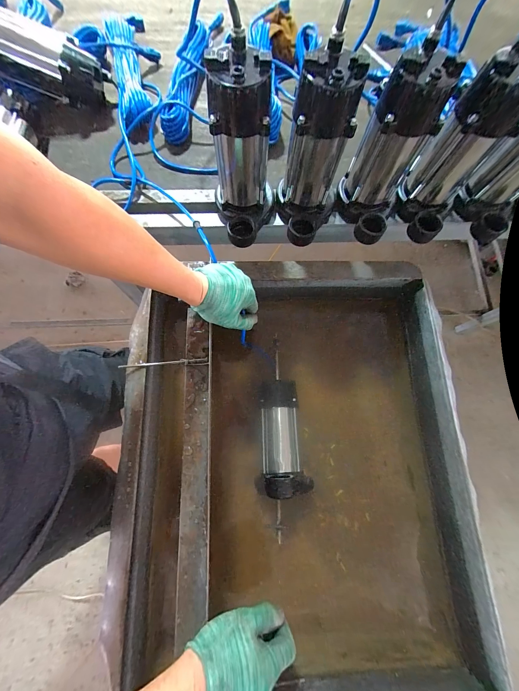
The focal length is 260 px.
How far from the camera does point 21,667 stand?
0.979 metres

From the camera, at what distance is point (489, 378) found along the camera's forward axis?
4.362ft

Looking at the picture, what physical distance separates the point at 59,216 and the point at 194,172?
1.546 ft

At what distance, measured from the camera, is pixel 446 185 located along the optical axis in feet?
1.629

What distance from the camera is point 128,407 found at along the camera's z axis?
17.76 inches

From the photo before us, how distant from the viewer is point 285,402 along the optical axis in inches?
23.35

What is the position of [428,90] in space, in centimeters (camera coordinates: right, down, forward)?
(22.7, -34.4, 34.8)

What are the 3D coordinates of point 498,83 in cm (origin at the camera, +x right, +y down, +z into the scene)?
(32.8, -35.9, 35.5)

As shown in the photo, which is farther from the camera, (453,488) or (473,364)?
(473,364)

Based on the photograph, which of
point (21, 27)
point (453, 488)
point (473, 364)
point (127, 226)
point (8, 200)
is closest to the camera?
point (8, 200)

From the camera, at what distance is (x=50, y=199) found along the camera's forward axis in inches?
8.10

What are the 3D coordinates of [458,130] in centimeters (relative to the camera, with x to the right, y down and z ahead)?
(32.1, -34.8, 41.8)

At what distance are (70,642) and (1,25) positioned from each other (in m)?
1.866

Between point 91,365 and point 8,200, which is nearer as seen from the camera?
point 8,200

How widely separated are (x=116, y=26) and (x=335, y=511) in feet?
4.331

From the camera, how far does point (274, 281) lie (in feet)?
1.766

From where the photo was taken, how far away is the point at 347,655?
47.1 cm

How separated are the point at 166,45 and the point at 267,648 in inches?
51.24

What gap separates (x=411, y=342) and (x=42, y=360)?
2.479 feet

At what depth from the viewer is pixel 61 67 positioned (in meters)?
0.555

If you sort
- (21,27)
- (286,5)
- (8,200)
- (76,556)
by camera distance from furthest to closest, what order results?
(76,556)
(286,5)
(21,27)
(8,200)

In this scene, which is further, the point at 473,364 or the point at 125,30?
the point at 473,364

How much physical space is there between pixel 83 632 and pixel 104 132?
171.3 centimetres
